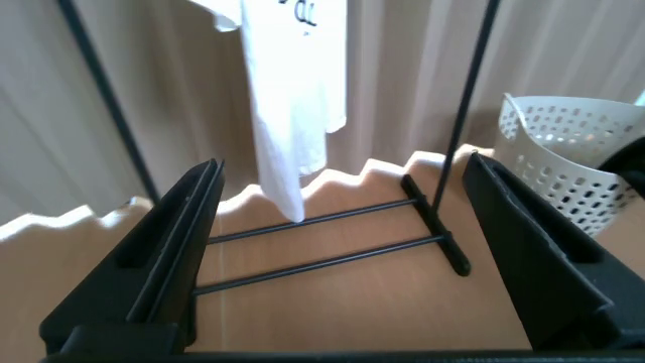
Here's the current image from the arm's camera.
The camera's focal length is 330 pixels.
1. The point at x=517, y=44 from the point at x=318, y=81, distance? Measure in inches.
About 30.0 inches.
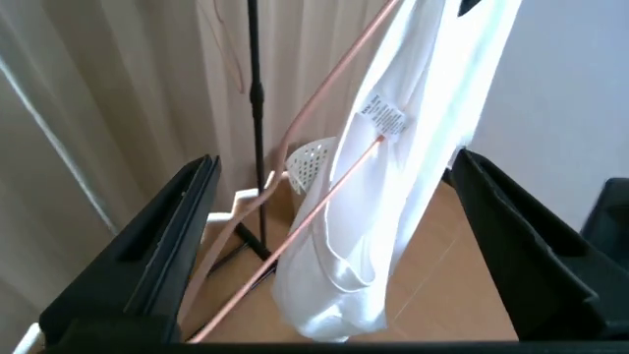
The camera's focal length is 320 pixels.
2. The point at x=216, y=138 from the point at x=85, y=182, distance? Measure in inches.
About 15.6 inches.
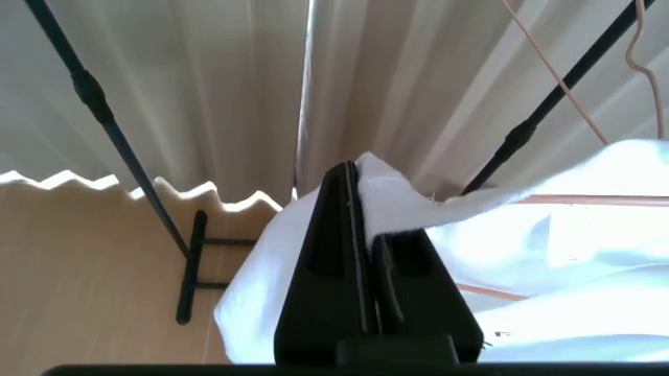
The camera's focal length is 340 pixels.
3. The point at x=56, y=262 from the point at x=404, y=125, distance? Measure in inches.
About 49.3 inches.
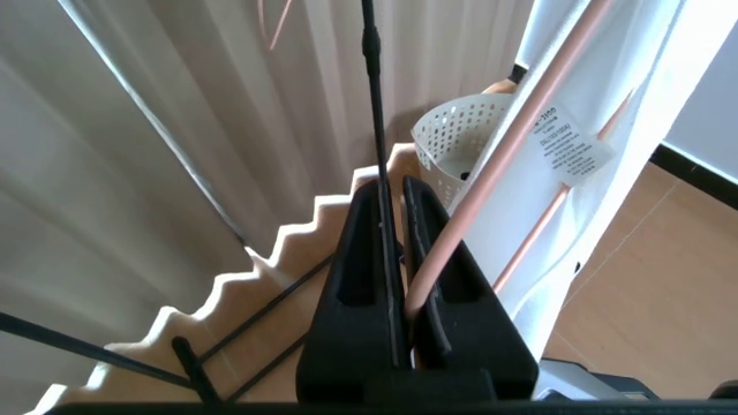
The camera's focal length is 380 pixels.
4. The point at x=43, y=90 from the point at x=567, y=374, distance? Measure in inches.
About 46.5 inches.
